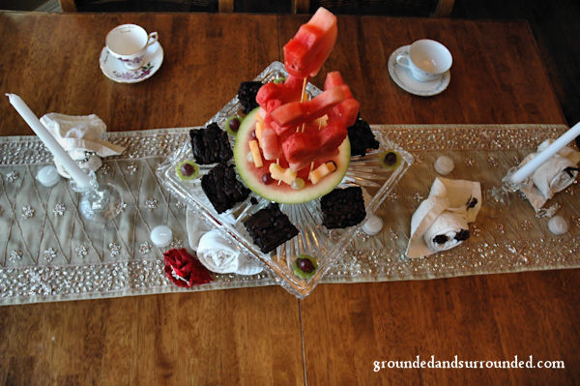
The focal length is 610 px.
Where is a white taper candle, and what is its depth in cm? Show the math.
Position in the image: (49, 141)
Edges: (7, 93), (88, 186)
Apparent size = sqrt((88 - 7)^2 + (186 - 93)^2) = 123 px
True size ≈ 21.4 cm
Distance = focal length * true size / apparent size = 610 * 21.4 / 123 = 106.1 cm
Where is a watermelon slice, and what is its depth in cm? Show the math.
Position in the image: (285, 189)
Edges: (234, 158), (341, 179)
Apparent size = sqrt((341 - 234)^2 + (179 - 158)^2) = 109 px
True size ≈ 19.1 cm
Distance = focal length * true size / apparent size = 610 * 19.1 / 109 = 106.9 cm
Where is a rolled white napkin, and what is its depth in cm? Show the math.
Position in the image: (80, 139)
Edges: (43, 115), (115, 155)
Apparent size = sqrt((115 - 43)^2 + (155 - 115)^2) = 82 px
True size ≈ 16.8 cm
Distance = focal length * true size / apparent size = 610 * 16.8 / 82 = 125.0 cm
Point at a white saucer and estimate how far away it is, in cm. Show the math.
Position in the image: (130, 74)
Edges: (101, 70), (162, 61)
Apparent size = sqrt((162 - 101)^2 + (70 - 61)^2) = 62 px
True size ≈ 14.1 cm
Distance = focal length * true size / apparent size = 610 * 14.1 / 62 = 138.7 cm
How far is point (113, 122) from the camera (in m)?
1.328
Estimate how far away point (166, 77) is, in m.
1.379
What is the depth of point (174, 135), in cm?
132.1
